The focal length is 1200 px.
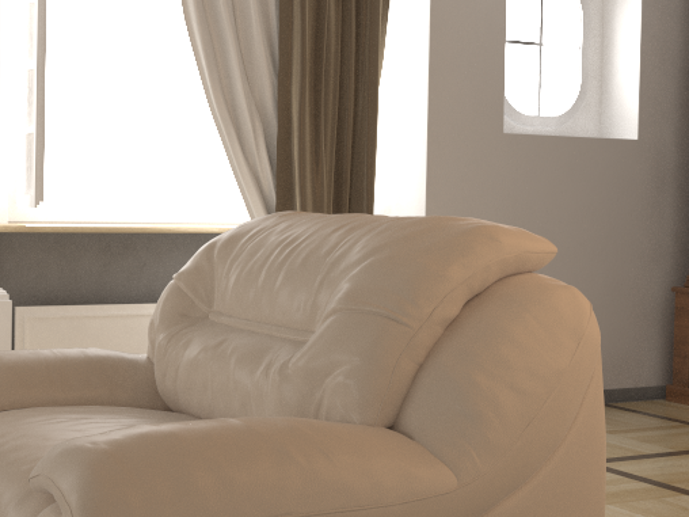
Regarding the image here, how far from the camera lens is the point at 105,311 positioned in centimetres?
535

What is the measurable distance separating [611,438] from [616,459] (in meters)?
0.40

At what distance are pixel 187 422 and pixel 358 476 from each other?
0.93 ft

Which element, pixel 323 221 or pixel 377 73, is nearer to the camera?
pixel 323 221

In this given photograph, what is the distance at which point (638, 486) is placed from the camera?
4135 mm

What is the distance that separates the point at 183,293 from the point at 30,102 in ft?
8.38

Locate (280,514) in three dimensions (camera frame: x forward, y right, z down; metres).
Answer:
(1.80, -0.10, 0.38)

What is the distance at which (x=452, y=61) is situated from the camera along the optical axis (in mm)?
5317

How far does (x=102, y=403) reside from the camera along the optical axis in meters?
2.65

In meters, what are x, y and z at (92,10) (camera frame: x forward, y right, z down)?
(5.48, -1.16, -1.15)

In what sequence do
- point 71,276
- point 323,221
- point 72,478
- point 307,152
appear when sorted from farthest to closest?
1. point 71,276
2. point 307,152
3. point 323,221
4. point 72,478

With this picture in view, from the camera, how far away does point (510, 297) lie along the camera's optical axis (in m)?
2.18

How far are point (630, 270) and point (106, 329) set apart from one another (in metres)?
2.50

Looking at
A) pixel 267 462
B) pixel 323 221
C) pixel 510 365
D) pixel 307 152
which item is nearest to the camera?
pixel 267 462

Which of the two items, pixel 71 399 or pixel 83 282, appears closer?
pixel 71 399

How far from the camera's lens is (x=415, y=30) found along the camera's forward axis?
17.5 ft

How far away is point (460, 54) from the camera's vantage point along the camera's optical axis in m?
5.34

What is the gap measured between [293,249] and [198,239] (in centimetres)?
326

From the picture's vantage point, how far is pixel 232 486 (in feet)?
5.83

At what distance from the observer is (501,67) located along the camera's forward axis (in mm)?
5461

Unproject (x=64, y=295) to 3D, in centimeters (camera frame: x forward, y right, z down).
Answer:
(536, -127, 17)

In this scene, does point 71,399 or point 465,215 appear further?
point 465,215

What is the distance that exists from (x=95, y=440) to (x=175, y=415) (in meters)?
0.74
